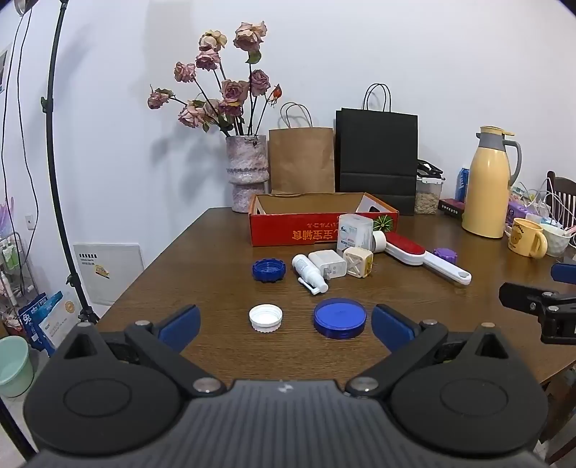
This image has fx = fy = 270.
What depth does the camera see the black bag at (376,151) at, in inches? 29.7 inches.
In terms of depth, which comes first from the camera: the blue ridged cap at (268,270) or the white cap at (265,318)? The white cap.
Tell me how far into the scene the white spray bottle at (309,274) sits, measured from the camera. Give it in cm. 40.8 centimetres.
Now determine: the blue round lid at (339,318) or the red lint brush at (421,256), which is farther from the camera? The red lint brush.
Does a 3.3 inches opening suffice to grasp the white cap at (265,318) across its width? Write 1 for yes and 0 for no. 1
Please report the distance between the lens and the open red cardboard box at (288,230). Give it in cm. 55.8 centimetres.
